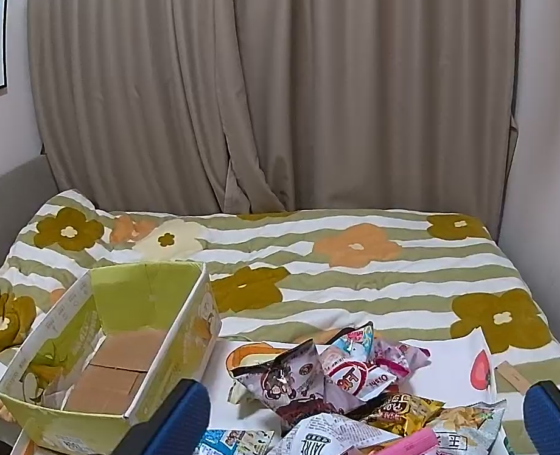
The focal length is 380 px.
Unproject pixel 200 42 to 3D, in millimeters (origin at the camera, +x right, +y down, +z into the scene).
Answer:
(-345, -728, 1334)

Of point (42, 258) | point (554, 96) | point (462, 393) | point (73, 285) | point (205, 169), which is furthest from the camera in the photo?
point (205, 169)

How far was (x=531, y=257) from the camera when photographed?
1134mm

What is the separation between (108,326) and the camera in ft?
2.003

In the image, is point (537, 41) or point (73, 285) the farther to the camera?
point (537, 41)

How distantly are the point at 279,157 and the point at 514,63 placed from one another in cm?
107.5

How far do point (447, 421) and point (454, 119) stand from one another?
1.347 meters

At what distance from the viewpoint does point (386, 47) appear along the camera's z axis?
1.332 meters

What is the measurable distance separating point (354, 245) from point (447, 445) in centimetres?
90.8

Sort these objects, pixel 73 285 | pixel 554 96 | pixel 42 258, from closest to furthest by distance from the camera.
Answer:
pixel 73 285 < pixel 554 96 < pixel 42 258

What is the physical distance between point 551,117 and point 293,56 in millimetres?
984

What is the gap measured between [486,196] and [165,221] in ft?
4.490

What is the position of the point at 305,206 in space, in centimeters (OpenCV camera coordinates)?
(11.1, -9.0, 162.9)

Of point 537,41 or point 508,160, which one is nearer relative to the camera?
point 537,41

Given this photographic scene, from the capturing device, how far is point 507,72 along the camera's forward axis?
1.249 meters

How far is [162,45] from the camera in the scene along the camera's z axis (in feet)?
4.521

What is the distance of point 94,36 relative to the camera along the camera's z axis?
1.364 metres

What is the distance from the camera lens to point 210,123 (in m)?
1.485

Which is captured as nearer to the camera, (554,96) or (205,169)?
(554,96)

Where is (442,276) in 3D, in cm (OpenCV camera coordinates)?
(46.2, 13.6, 98.7)

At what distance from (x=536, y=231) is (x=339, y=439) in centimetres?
119.7

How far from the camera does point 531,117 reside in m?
1.153

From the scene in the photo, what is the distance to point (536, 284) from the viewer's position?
1.073 meters
